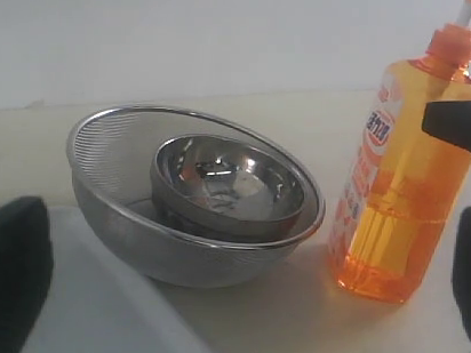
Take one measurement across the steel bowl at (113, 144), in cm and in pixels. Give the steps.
Physical span ≈ 18.0 cm
Edge pixels: (67, 158), (305, 237)
Apparent span = √((305 - 67)² + (237 - 158)²) = 251 px
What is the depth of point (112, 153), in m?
0.45
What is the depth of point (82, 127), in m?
0.42
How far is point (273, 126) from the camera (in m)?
0.81
